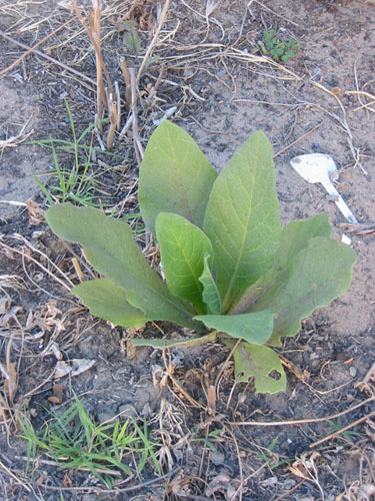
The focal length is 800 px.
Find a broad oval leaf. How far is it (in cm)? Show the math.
Location: (243, 218)
Endpoints: (227, 311), (257, 132)
Size in the image = sqrt((257 - 227)^2 + (311 - 132)^2) = 181 px
True size: about 18.5 cm
Depth = focal length * true size / size in the image = 800 * 18.5 / 181 = 81.8 cm
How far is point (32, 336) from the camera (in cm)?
87.6
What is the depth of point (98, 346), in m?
0.88
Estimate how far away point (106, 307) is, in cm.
82.9
